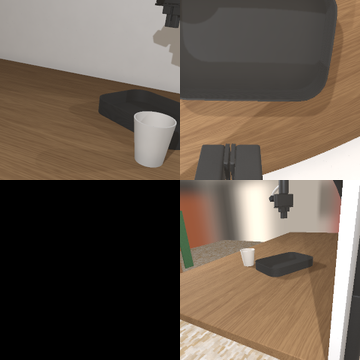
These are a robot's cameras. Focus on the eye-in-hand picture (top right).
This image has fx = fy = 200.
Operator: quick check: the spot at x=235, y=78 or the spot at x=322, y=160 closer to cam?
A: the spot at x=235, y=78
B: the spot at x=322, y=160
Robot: A: the spot at x=235, y=78
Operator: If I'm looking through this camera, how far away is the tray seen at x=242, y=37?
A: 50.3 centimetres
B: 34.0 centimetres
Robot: B: 34.0 centimetres
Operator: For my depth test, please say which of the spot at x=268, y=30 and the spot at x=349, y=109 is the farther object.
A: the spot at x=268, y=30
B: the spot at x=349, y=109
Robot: B: the spot at x=349, y=109
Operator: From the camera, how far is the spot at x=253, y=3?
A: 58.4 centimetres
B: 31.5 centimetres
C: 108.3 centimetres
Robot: B: 31.5 centimetres
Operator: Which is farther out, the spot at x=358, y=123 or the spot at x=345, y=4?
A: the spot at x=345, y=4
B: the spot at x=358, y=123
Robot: B: the spot at x=358, y=123
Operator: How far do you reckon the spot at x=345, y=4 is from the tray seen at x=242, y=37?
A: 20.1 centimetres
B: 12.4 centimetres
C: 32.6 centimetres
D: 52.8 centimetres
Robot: A: 20.1 centimetres
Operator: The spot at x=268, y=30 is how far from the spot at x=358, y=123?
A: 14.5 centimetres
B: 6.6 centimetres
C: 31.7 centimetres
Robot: C: 31.7 centimetres
